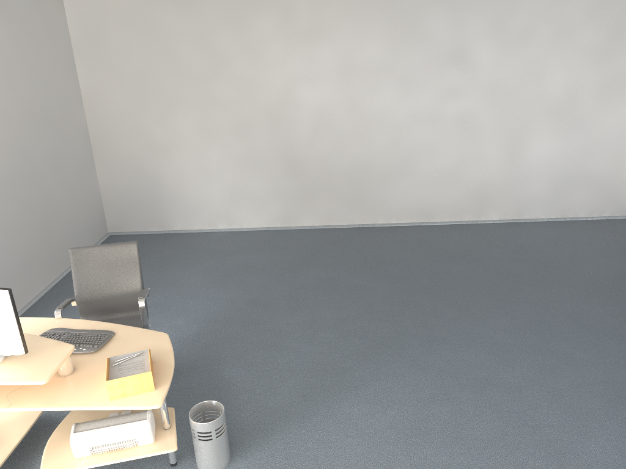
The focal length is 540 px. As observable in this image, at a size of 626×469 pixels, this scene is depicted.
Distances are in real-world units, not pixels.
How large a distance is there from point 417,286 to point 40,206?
402cm

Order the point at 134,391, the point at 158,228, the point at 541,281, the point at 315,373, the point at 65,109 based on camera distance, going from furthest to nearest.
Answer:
the point at 158,228, the point at 65,109, the point at 541,281, the point at 315,373, the point at 134,391

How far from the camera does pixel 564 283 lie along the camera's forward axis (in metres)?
5.34

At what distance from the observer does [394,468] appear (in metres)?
3.21

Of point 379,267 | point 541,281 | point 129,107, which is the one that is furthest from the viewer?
point 129,107

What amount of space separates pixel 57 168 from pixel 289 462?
14.6ft

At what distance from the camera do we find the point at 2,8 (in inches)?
204

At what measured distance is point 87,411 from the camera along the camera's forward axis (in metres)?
3.41

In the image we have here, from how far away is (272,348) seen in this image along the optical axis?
450 centimetres

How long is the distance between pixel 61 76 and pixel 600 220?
6.81 metres

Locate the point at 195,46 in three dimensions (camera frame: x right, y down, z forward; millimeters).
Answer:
(-1395, -2240, 6459)

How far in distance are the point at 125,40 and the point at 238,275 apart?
10.4 feet

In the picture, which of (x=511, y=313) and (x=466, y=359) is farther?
(x=511, y=313)

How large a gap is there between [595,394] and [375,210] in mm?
3801

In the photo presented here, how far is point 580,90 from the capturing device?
21.1ft

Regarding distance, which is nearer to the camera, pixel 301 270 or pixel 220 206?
pixel 301 270

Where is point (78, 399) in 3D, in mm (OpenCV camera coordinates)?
(-1208, 849, 2794)

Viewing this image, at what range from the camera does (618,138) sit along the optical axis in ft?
21.7

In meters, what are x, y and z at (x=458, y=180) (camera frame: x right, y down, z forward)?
(1.85, -0.69, 6.89)

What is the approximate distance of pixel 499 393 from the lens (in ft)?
12.5

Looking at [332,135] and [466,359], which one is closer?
[466,359]

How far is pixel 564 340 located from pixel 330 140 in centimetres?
363

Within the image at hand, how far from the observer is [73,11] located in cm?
638
